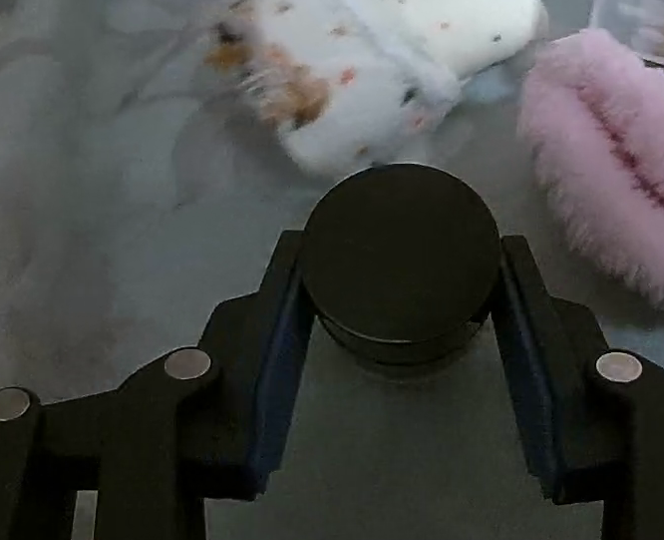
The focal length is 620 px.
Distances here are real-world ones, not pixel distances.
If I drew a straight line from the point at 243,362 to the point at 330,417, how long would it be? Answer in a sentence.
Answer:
Going straight from the point at 243,362 to the point at 330,417 covers 2.8 inches.
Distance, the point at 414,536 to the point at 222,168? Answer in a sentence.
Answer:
Taking depth into account, the point at 414,536 and the point at 222,168 are 4.7 inches apart.
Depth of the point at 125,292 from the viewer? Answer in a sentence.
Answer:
The estimated depth of the point at 125,292 from the camera is 6.8 inches.
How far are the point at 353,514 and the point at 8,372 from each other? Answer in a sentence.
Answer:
The point at 8,372 lies at a distance from the point at 353,514 of about 3.7 inches.
